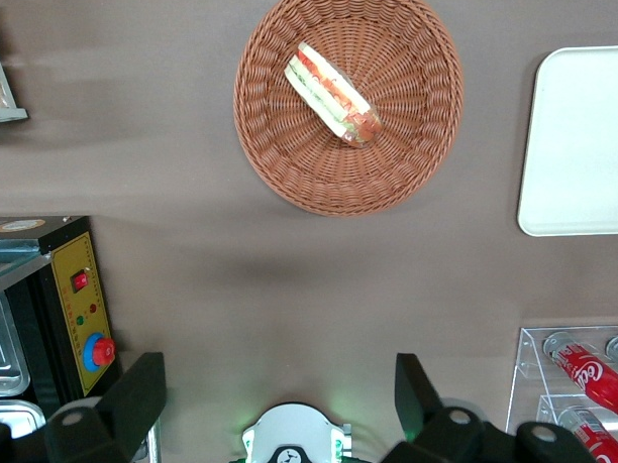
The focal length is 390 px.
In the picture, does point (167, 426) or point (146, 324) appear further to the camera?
point (167, 426)

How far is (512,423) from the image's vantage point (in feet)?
2.367

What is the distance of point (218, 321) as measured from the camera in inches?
26.20

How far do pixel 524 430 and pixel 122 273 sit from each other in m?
0.653

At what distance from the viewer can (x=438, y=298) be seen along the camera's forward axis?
64.5 cm

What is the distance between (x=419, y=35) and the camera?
1.619 feet

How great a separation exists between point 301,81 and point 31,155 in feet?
1.384

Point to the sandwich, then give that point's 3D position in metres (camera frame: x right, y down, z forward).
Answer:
(332, 94), at (0.027, -0.159, 0.454)

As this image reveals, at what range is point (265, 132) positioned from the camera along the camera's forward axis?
54.7 centimetres

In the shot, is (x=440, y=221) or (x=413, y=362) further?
(x=440, y=221)

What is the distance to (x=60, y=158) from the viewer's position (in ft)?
1.919

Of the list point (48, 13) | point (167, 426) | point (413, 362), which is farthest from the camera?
point (167, 426)

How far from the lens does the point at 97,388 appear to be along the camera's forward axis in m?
0.631

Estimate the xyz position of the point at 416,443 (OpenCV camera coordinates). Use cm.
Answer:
(2.5, 4.9, 9.0)

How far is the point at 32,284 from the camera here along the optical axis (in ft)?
1.649

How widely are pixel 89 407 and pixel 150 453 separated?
0.737 meters

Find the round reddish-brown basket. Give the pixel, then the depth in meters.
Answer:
[291,157], 0.566 meters

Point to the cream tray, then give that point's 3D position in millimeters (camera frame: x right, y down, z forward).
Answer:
(582,139), at (396, -133, 561)

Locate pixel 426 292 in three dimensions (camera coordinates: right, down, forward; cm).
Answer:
(19.4, 10.0, 64.2)

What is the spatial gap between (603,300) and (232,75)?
0.687 metres

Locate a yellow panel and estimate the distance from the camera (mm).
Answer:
(83,316), 587 mm
